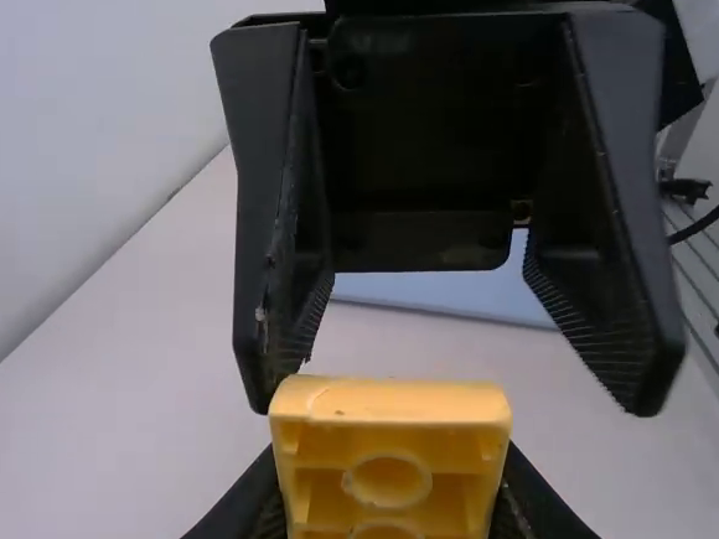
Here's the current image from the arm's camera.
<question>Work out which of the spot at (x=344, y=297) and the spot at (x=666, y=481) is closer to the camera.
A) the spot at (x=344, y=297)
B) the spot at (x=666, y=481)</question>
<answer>B</answer>
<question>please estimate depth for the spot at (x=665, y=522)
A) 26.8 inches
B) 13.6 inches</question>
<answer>B</answer>
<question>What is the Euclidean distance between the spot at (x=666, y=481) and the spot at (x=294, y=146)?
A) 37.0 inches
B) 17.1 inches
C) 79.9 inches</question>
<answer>B</answer>
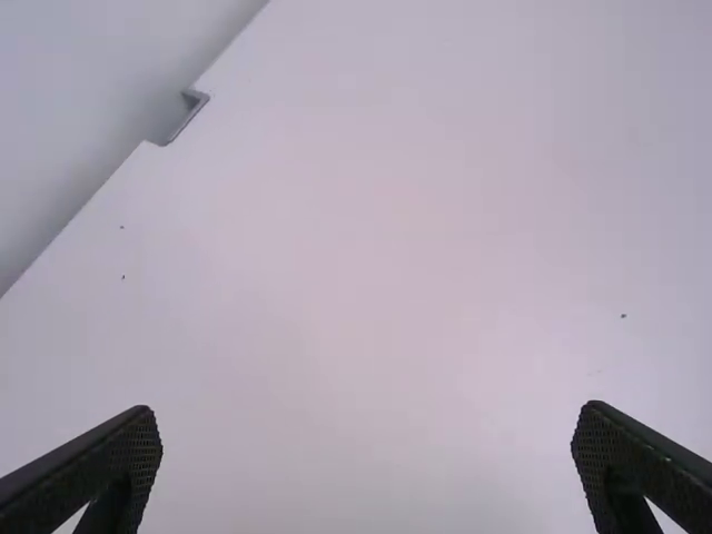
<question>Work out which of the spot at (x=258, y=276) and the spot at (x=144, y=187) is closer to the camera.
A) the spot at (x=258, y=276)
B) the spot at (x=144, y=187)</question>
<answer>A</answer>
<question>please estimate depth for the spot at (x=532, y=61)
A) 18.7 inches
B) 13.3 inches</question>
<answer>B</answer>
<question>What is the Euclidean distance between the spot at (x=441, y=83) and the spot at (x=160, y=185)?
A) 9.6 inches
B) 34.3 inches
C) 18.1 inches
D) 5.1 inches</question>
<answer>A</answer>
